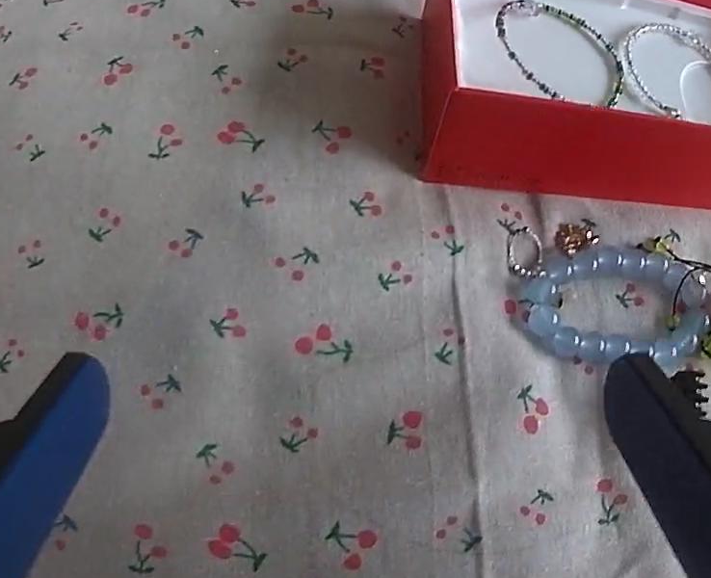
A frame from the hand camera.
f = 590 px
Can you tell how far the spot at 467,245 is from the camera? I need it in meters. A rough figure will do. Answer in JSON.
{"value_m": 0.22}
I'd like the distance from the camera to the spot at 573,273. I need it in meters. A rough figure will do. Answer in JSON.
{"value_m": 0.22}
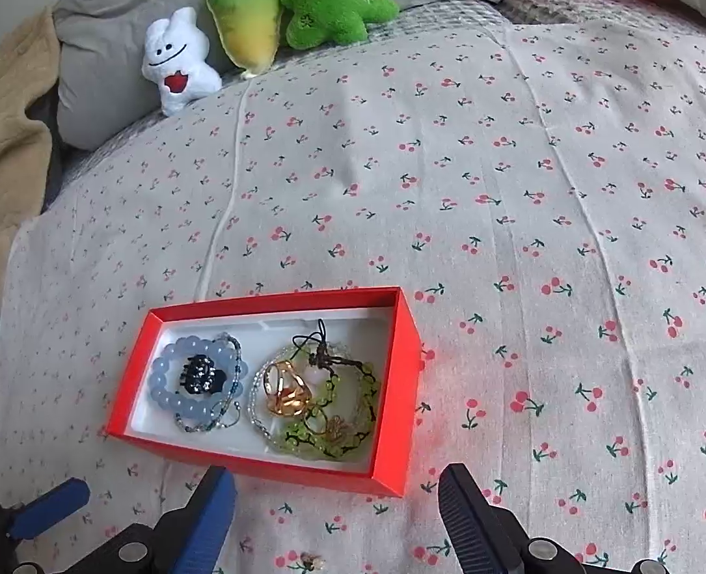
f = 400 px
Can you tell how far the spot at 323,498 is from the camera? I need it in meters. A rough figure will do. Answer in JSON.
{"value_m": 0.19}
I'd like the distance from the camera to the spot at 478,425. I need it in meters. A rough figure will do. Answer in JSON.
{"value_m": 0.19}
